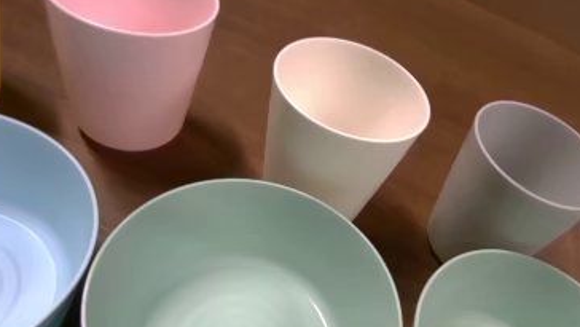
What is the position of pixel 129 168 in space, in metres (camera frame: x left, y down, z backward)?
(0.084, 0.003, -0.291)

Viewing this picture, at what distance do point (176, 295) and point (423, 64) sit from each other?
299mm

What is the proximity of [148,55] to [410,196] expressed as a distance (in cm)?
17.5

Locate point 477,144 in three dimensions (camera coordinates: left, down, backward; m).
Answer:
(-0.089, -0.009, -0.237)

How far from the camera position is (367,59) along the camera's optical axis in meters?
0.274

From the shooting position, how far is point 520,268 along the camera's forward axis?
0.243m

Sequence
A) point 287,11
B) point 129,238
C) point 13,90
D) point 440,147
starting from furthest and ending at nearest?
point 287,11 > point 440,147 > point 13,90 > point 129,238

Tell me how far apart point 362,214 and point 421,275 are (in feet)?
0.164

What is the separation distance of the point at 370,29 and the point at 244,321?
0.306 m

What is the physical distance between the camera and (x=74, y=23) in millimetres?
234

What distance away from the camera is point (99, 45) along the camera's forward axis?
0.237 meters

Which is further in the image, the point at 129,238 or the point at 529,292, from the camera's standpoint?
the point at 529,292

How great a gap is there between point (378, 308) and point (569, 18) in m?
0.468

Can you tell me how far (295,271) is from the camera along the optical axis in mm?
253

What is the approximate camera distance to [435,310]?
23.5cm

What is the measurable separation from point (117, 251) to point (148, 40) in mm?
91

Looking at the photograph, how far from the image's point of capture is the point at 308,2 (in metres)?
0.465

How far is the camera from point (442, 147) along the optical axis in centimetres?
36.7

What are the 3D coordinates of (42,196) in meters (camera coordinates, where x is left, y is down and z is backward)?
(0.106, 0.015, -0.240)

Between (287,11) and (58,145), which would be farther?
(287,11)

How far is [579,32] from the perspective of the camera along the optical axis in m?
0.538

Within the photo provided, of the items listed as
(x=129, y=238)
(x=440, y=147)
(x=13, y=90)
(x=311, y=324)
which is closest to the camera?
(x=129, y=238)

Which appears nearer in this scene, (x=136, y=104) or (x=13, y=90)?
(x=136, y=104)
